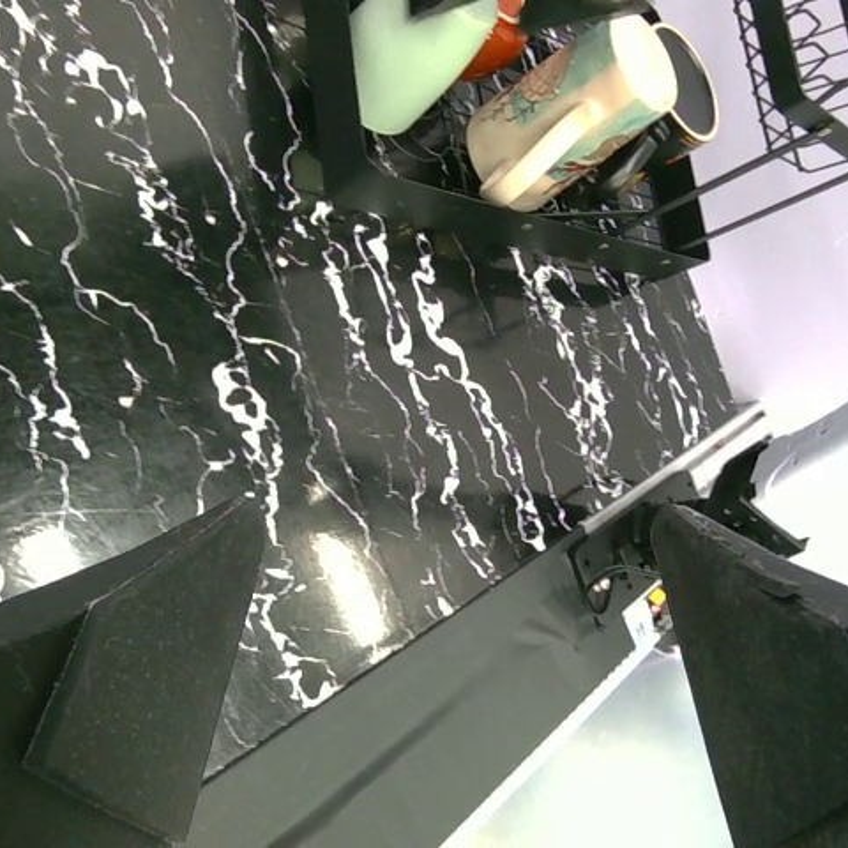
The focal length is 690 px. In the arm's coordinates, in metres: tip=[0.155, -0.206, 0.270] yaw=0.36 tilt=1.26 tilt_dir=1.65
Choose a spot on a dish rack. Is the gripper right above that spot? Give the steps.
Dish rack: at (831, 119)
Where the gripper would land: (120, 581)
Offset right in the image ≈ 0.314 m
Offset up in the image ≈ 0.293 m
Image right, in the arm's axes = (cos(yaw), sin(yaw)) = (cos(0.36), sin(0.36)) = (0.936, 0.352)
Image up, in the arm's axes = (-sin(yaw), cos(yaw)) = (-0.352, 0.936)
Move = offset right × image right + offset up × image up = 0.314 × (0.936, 0.352) + 0.293 × (-0.352, 0.936) = (0.191, 0.385) m
New position = tip + move = (0.155, -0.206) + (0.191, 0.385) = (0.346, 0.179) m
Distance to move = √(0.191² + 0.385²) = 0.430 m
Lined up (within 0.02 m)? 0.430 ≥ 0.02, so no
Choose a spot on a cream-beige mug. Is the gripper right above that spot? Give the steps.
Cream-beige mug: at (603, 87)
Where the gripper would land: (120, 581)
Offset right in the image ≈ 0.215 m
Offset up in the image ≈ 0.327 m
Image right, in the arm's axes = (cos(yaw), sin(yaw)) = (cos(0.36), sin(0.36)) = (0.936, 0.352)
Image up, in the arm's axes = (-sin(yaw), cos(yaw)) = (-0.352, 0.936)
Move = offset right × image right + offset up × image up = 0.215 × (0.936, 0.352) + 0.327 × (-0.352, 0.936) = (0.086, 0.382) m
New position = tip + move = (0.155, -0.206) + (0.086, 0.382) = (0.241, 0.176) m
Distance to move = √(0.086² + 0.382²) = 0.392 m
Lined up (within 0.02 m)? 0.392 ≥ 0.02, so no
